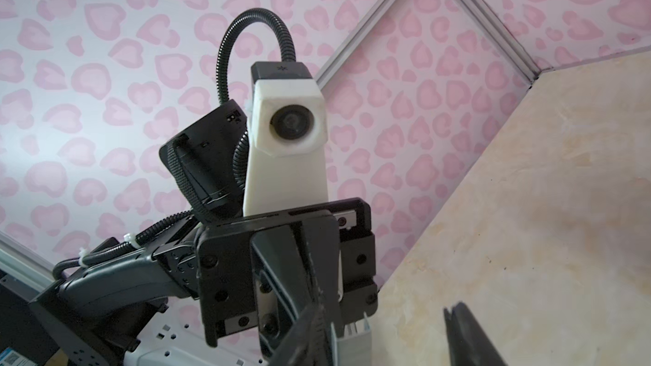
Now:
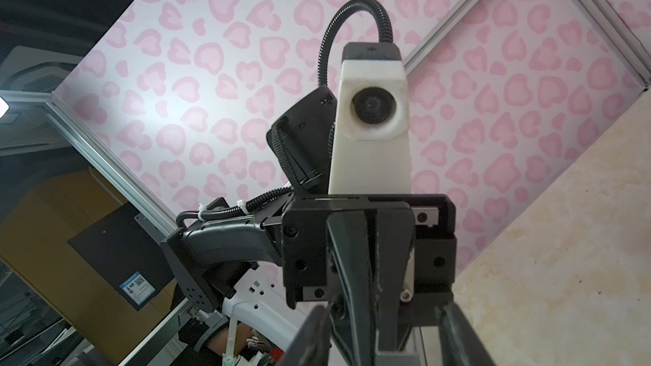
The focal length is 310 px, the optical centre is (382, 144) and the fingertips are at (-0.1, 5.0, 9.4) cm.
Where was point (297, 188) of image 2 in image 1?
[200, 211]
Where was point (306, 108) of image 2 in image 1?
[210, 126]
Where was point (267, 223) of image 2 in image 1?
[159, 252]
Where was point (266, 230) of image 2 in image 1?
[159, 260]
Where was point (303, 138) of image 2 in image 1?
[206, 157]
